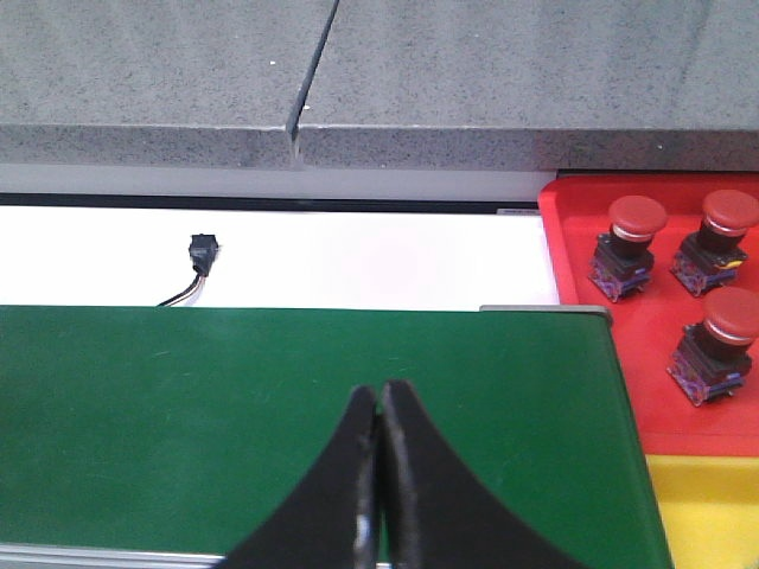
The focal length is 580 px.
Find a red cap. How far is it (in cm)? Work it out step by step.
Location: (731, 308)
Endpoints: (731, 287), (731, 344)
Span in the image = 344 - 287 = 57 px
Real span ≈ 3.5 cm
Depth = focal length × real span / span in the image = 580 × 3.5 / 57 = 35.6 cm
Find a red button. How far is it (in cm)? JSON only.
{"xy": [731, 208], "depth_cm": 40.0}
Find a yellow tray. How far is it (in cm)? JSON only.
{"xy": [707, 494], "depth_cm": 33.6}
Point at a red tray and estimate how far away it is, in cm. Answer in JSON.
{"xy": [720, 427], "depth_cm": 37.1}
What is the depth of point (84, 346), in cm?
35.3
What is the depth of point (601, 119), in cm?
45.4
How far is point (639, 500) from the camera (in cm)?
27.7
